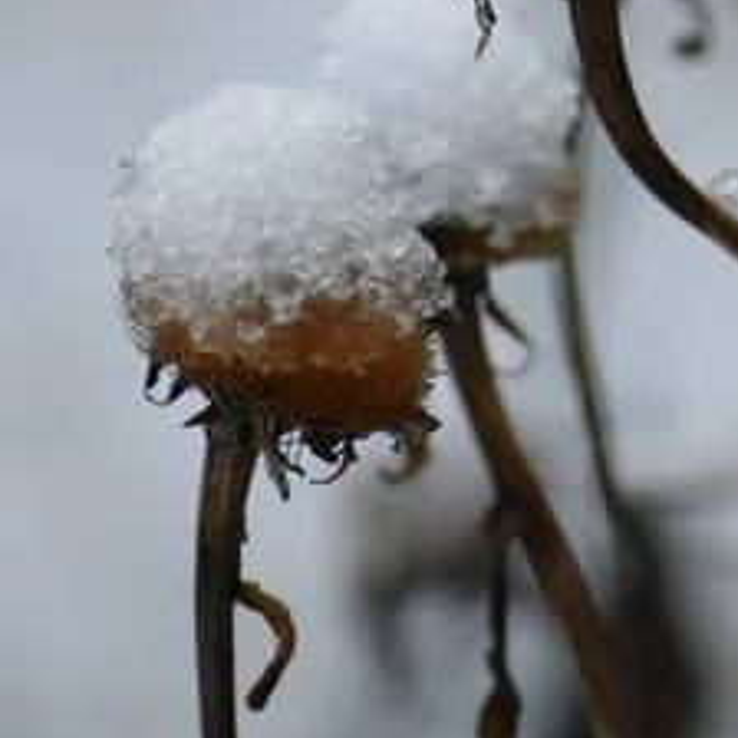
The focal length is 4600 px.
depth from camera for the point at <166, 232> The depth is 31.1 cm.
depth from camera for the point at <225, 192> The depth is 30.9 cm.
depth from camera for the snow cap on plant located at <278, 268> The depth is 31.0 cm.
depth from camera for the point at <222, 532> The depth is 31.7 cm.
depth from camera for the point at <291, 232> The depth is 31.1 cm.
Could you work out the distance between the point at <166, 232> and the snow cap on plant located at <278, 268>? Straight line: 0.8 cm.
